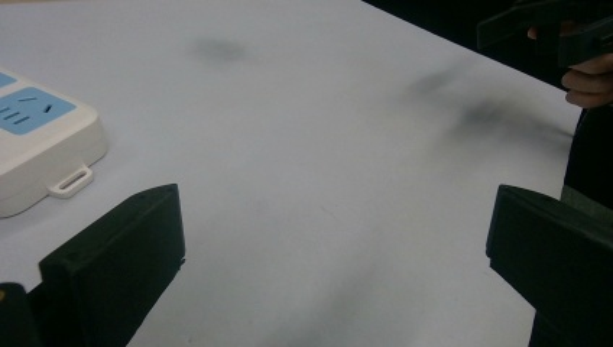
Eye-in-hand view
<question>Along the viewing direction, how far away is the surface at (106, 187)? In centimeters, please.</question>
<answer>18.2 cm</answer>
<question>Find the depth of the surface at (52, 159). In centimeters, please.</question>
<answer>16.1 cm</answer>
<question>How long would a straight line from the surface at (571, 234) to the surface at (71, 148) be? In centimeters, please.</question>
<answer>21.2 cm</answer>
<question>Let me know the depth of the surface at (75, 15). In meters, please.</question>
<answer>0.317 m</answer>
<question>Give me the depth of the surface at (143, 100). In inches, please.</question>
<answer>9.7 in</answer>
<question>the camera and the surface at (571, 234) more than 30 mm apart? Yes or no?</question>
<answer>yes</answer>
